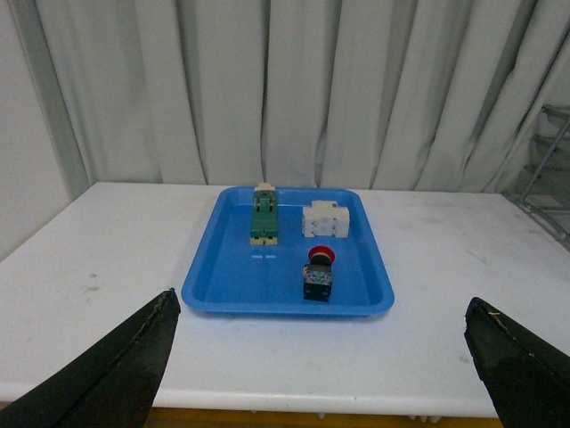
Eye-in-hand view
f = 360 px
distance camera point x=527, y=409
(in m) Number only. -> 0.077
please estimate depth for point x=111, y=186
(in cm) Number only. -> 76.1
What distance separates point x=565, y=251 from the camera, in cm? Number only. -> 59.1
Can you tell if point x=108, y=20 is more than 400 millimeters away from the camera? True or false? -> true
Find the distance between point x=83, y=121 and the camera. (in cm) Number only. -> 69.6
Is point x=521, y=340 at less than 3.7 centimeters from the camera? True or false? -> false
